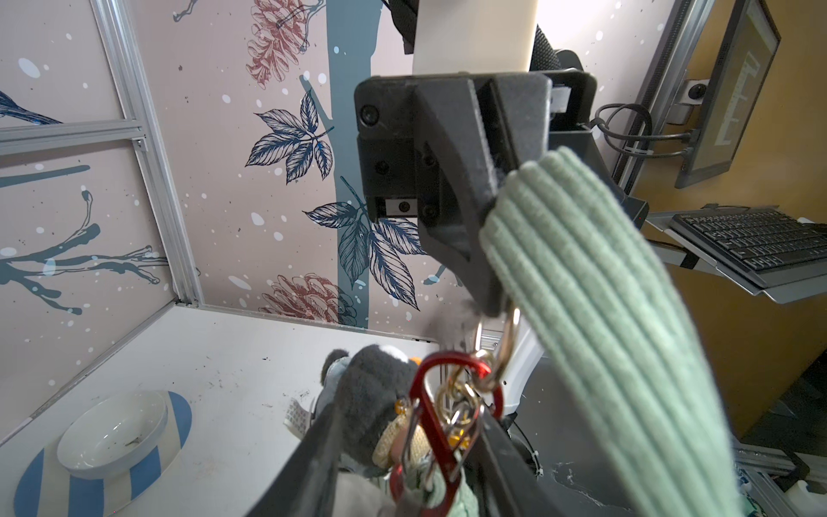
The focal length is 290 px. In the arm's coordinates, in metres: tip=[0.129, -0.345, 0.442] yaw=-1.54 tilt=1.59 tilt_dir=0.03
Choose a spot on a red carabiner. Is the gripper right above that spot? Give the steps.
Red carabiner: pixel (475, 365)
Where the gripper would land: below the picture
Offset right in the picture ≈ 0.018 m
Offset up in the picture ≈ 0.001 m
Picture right, in the arm's axes = (cos(yaw), sin(yaw)) = (cos(-1.54), sin(-1.54)) = (0.031, -1.000)
Picture up, in the arm's axes = (-sin(yaw), cos(yaw)) = (1.000, 0.031)
Move = offset right × picture right + offset up × picture up = 0.018 × (0.031, -1.000) + 0.001 × (1.000, 0.031) = (0.002, -0.018) m
Target = tip + move = (0.129, -0.345) + (0.002, -0.018) = (0.131, -0.363) m
Length of the move = √(0.002² + (-0.018)²) = 0.018 m
Lined up (within 0.02 m)? 0.018 < 0.02, so yes
